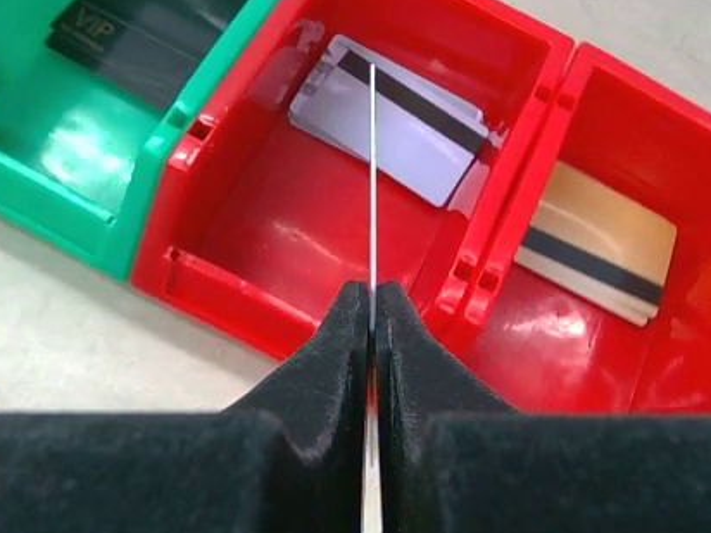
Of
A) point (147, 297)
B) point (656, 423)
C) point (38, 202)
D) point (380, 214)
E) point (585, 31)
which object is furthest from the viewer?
point (585, 31)

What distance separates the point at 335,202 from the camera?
0.33 meters

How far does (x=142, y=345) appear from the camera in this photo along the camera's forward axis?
30.6cm

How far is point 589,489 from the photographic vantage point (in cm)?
3.3

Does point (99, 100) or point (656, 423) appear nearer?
point (656, 423)

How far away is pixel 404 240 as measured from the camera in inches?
13.14

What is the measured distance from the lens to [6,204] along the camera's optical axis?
0.28 meters

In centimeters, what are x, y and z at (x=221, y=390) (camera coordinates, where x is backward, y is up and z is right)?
(-30.6, -5.5, -5.9)

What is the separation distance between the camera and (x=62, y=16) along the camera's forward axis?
13.01 inches

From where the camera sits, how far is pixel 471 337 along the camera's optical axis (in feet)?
0.84

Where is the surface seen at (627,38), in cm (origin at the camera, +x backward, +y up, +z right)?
(-39.3, 13.7, 16.3)

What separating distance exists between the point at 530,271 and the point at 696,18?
0.21m

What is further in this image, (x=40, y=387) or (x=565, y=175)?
(x=565, y=175)

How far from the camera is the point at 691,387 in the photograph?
28.8 centimetres

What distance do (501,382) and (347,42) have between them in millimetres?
189

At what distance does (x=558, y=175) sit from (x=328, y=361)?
280 millimetres

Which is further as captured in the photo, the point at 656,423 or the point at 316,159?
the point at 316,159

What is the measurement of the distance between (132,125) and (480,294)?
19.1 cm

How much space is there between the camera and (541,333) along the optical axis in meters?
0.33

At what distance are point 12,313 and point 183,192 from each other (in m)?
0.11

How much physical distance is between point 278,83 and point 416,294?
0.11 metres

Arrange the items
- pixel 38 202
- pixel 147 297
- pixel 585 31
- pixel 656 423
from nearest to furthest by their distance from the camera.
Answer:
pixel 656 423, pixel 38 202, pixel 147 297, pixel 585 31

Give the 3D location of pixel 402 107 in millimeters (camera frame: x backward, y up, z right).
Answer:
(-347, 82, 25)
